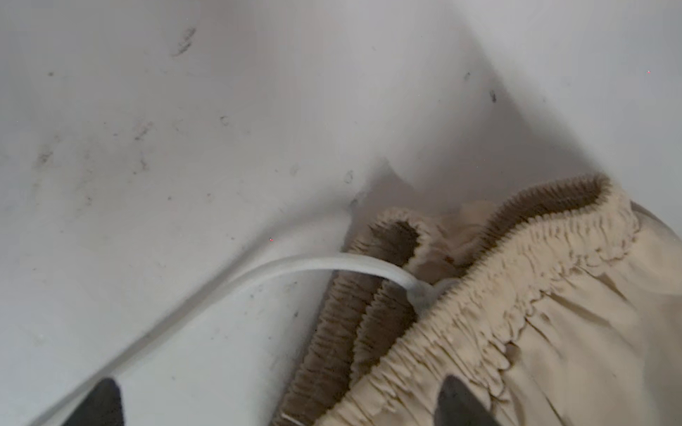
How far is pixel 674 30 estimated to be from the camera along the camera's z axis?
40.9 centimetres

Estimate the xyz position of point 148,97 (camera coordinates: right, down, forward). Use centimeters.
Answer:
(-6.7, -3.7, 15.4)

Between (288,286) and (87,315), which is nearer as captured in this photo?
(87,315)

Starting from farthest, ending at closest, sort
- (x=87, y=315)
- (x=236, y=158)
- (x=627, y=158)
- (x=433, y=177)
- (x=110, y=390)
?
(x=627, y=158)
(x=433, y=177)
(x=236, y=158)
(x=87, y=315)
(x=110, y=390)

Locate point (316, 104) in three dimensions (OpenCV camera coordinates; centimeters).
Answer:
(-1.1, -4.4, 19.8)

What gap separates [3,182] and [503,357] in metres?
0.193

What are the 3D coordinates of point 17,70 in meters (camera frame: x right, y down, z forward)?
(-0.098, -0.040, 0.128)

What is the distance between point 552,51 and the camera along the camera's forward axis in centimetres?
30.5

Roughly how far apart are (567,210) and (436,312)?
7.3 centimetres

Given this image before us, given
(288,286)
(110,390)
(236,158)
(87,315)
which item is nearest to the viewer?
(110,390)

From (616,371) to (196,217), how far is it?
0.226 meters

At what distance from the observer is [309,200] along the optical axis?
0.201 m

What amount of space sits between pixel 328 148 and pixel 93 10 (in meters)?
0.105

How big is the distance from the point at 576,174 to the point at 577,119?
0.109 ft

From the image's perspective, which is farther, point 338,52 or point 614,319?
point 614,319

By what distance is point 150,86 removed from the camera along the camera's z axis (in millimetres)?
153

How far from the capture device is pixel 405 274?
0.199m

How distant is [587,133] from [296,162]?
0.756 feet

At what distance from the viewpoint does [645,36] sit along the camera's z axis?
0.380 metres

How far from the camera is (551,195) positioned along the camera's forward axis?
0.215 meters

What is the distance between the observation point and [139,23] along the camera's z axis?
0.486 feet

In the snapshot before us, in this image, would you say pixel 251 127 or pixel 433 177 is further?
pixel 433 177

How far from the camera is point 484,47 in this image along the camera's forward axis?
0.864ft
